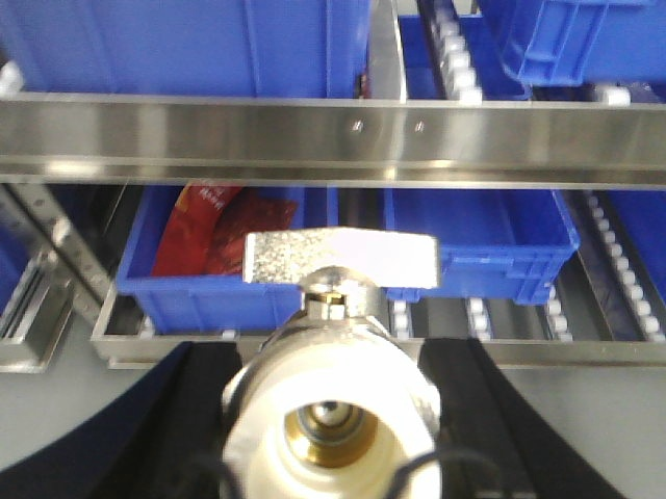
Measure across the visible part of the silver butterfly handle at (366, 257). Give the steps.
Actual size ≈ 6.4 cm
Edge pixels: (245, 254), (439, 259)
Apparent size = √((439 − 245)² + (259 − 254)²) = 194 px
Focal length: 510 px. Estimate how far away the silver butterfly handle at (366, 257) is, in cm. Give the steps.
Depth = focal length × actual size ÷ apparent size = 510 × 6.4 ÷ 194 = 16.8 cm
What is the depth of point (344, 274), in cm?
14.4
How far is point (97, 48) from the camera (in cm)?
46.5
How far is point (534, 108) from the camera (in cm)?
48.5
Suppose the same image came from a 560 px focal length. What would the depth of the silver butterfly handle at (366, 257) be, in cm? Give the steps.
Depth = focal length × actual size ÷ apparent size = 560 × 6.4 ÷ 194 = 18.5 cm
